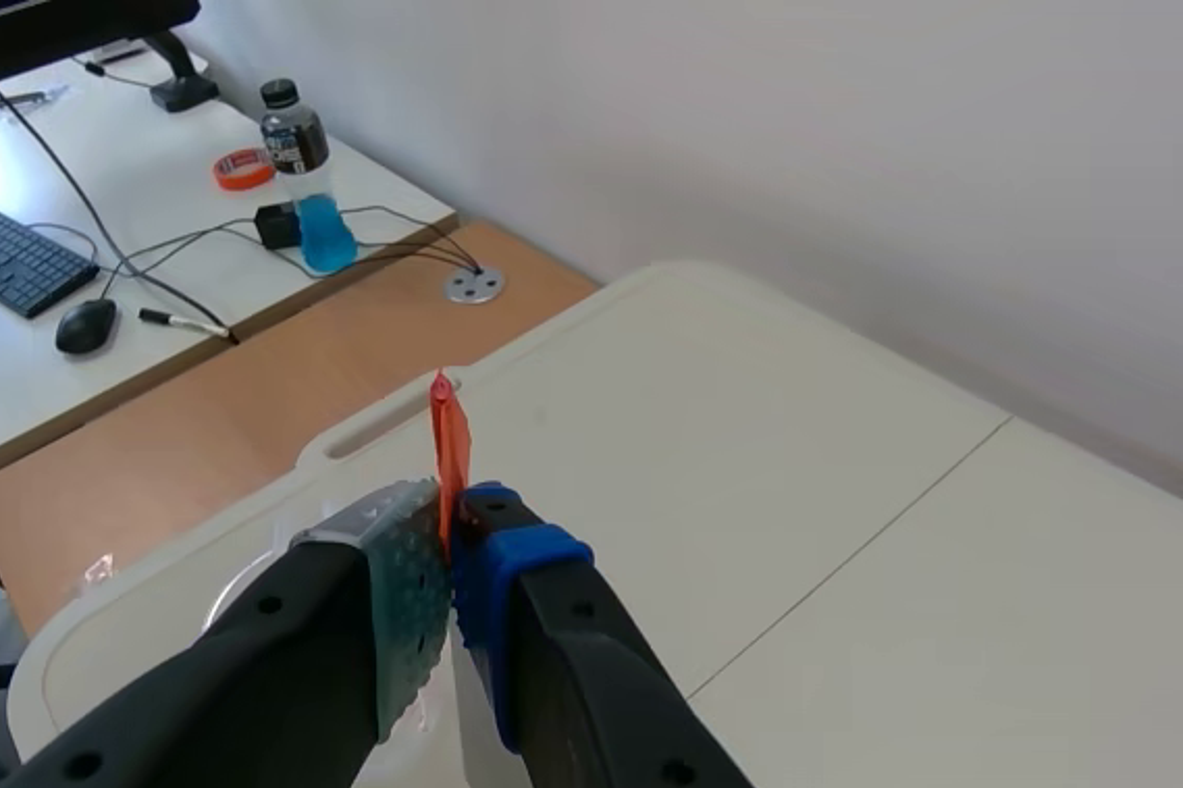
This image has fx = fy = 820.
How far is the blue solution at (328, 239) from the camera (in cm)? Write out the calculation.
Real size: about 9.0 cm
Endpoints: (323, 197), (332, 271)
Apparent size = sqrt((332 - 323)^2 + (271 - 197)^2) = 75 px
Distance from the camera = focal length * real size / apparent size = 820 * 9.0 / 75 = 98.4 cm
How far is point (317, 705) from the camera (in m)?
0.091
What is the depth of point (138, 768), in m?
0.064
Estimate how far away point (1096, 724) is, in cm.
36.4
